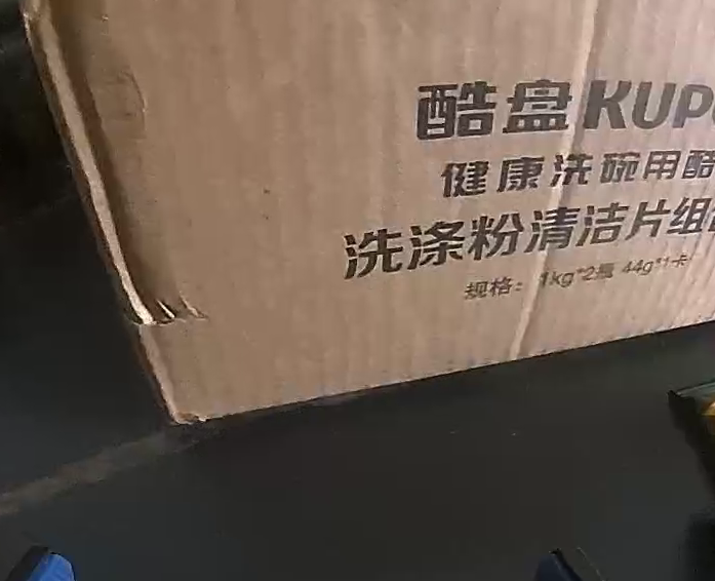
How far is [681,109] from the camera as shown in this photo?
13.0cm

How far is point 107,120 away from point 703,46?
0.408 feet

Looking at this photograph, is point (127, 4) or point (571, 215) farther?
point (571, 215)

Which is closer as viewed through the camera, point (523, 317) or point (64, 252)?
point (523, 317)

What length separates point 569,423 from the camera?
0.177 metres

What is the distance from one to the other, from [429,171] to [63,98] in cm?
7.3

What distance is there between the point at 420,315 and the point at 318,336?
2.6cm

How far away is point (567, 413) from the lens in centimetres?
17.9

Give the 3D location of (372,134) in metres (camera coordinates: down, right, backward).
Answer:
(-0.030, 0.003, -0.120)

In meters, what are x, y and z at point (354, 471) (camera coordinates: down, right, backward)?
(0.049, -0.001, -0.167)

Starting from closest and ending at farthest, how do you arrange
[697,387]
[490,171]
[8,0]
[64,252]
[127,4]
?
[127,4] < [490,171] < [697,387] < [64,252] < [8,0]

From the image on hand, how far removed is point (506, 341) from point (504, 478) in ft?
0.127

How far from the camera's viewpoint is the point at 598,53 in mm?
117

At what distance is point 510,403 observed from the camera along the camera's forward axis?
0.597ft

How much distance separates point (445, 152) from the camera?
12.7cm

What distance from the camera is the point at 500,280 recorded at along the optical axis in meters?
0.158

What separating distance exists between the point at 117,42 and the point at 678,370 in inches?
7.39

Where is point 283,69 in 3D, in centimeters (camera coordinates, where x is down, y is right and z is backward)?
(-3.9, -1.2, -10.6)

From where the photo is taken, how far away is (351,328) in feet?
0.518

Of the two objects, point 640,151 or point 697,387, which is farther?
point 697,387

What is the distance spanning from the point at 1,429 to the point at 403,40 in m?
0.164

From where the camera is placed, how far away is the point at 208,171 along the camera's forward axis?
117 mm

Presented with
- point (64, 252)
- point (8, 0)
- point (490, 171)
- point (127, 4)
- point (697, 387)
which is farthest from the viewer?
point (8, 0)
